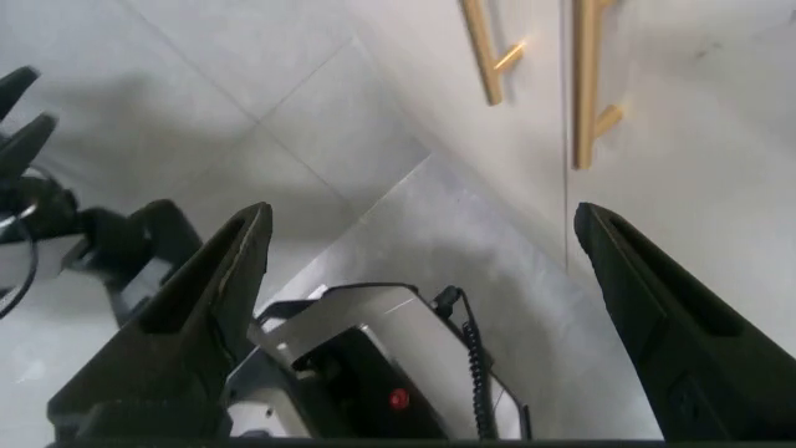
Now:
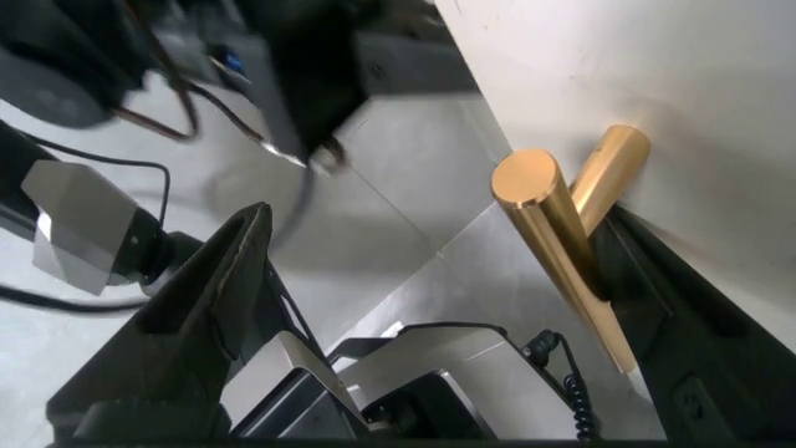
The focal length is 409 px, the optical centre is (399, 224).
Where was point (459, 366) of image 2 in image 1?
[376, 320]
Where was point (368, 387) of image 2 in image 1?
[296, 343]
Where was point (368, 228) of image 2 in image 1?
[294, 198]
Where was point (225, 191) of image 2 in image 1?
[148, 164]
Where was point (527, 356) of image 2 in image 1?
[434, 308]
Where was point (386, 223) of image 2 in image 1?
[310, 193]
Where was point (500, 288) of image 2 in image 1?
[416, 250]
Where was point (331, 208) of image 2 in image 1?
[257, 179]
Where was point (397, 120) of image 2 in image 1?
[320, 96]
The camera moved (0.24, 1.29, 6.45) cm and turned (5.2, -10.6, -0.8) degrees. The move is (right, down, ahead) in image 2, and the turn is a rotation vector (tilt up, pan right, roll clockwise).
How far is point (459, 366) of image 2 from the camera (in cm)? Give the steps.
Match in image 1: (376, 320)
Lens distortion: small
With the camera's turn undone = (376, 320) rotated by (-5.2, 10.6, 0.8) degrees = (451, 361)
Shift in x = 451 − 459 = -8 px, too small to triangulate
Estimated depth ≈ 55.7 cm
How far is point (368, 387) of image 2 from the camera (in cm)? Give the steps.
Match in image 1: (296, 343)
Lens distortion: small
With the camera's turn undone = (296, 343) rotated by (-5.2, 10.6, 0.8) degrees = (370, 379)
Shift in y = 379 − 387 = -8 px, too small to triangulate
Estimated depth ≈ 59.9 cm
